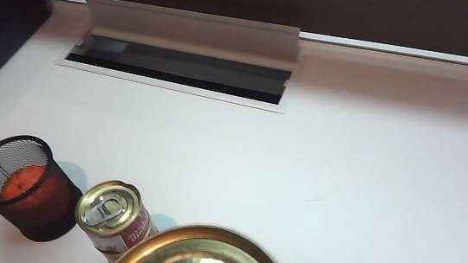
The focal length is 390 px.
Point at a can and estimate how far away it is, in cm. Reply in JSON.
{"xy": [113, 218], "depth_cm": 32.7}
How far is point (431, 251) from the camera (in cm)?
42.9
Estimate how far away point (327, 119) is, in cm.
54.2
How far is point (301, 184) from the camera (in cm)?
49.1
